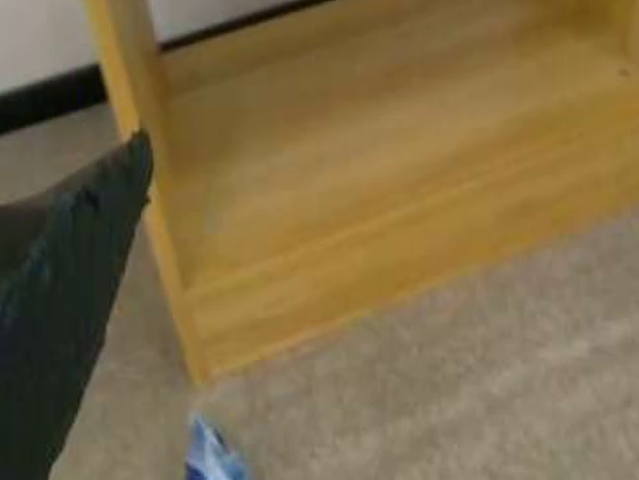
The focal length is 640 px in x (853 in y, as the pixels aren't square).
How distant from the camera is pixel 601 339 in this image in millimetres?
603

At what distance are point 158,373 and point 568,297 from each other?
41.5cm

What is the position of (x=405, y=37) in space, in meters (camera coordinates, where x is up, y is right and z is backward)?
(0.196, 0.112, -0.812)

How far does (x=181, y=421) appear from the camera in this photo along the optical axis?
629 mm

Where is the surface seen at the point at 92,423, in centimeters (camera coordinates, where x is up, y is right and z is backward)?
(-12.7, -20.9, -62.9)

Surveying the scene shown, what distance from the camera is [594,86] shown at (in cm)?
69.4

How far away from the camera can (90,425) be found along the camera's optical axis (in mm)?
629

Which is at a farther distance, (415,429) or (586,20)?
(586,20)

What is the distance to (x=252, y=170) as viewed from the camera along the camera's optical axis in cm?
69.5

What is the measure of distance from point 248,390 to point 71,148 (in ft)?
1.51

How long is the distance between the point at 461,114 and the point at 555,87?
112 mm

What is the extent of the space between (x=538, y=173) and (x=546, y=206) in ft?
0.12

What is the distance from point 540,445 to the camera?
55.7 centimetres

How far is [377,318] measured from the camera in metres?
0.67

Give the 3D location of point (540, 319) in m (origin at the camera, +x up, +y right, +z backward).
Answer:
(-0.059, 0.222, -0.633)

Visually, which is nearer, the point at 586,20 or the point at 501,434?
the point at 501,434

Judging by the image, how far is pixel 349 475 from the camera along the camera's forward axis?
57.5 centimetres

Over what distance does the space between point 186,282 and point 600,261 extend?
42.1 cm

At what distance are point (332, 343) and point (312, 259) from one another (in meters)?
0.08

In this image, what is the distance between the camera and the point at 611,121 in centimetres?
65.7

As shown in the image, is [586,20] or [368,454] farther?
[586,20]
